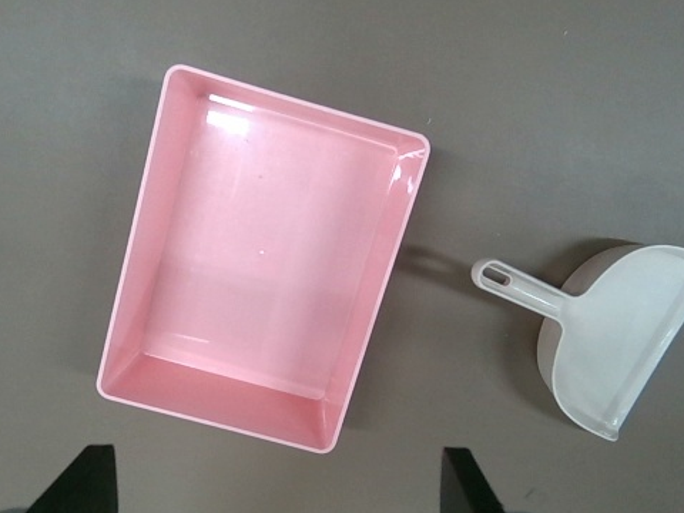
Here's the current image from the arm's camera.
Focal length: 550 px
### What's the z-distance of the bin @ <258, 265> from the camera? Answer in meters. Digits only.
0.606

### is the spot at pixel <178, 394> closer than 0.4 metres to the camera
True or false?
false

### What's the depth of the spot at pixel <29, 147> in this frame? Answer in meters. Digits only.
0.570

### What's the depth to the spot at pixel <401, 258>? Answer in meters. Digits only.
0.620

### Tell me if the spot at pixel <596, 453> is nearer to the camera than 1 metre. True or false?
true

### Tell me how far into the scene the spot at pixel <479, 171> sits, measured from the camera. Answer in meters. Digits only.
0.609

